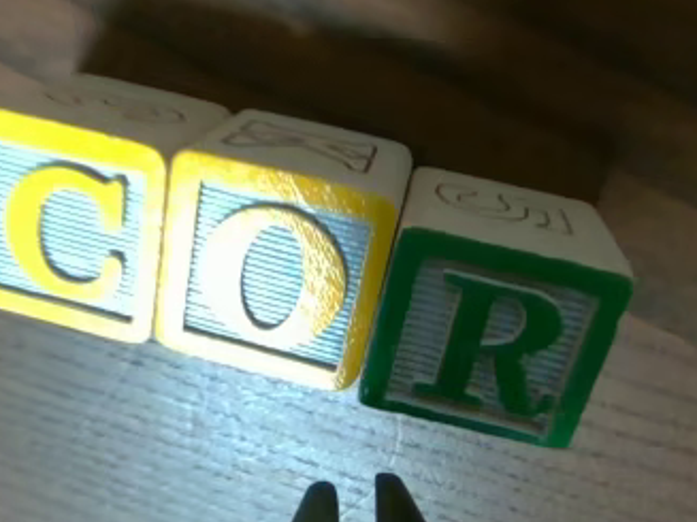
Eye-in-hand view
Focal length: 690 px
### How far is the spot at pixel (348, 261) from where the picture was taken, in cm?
Approximately 8.9 centimeters.

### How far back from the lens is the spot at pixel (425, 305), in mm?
Approximately 90 millimeters.

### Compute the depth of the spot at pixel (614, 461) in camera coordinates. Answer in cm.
Approximately 12.9 centimeters.

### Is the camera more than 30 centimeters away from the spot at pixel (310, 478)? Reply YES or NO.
NO.

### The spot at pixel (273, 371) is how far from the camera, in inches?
Approximately 3.8 inches.

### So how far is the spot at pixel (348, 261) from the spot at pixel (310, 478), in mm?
Approximately 69 millimeters.

